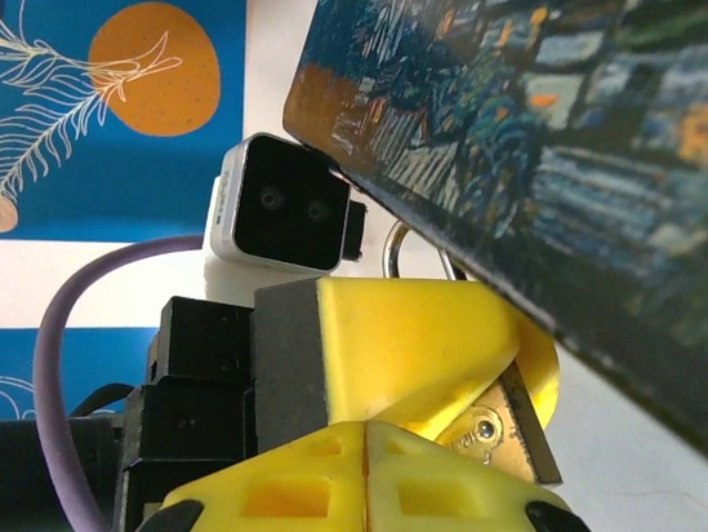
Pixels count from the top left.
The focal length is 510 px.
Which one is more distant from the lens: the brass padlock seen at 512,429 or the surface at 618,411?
The surface at 618,411.
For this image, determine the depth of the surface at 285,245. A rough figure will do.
173 mm.
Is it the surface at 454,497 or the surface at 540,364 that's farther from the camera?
The surface at 540,364.
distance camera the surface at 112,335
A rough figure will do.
711 mm.
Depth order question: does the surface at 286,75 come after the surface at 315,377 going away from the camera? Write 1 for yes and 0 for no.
1
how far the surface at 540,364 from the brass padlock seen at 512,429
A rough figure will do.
14 mm.
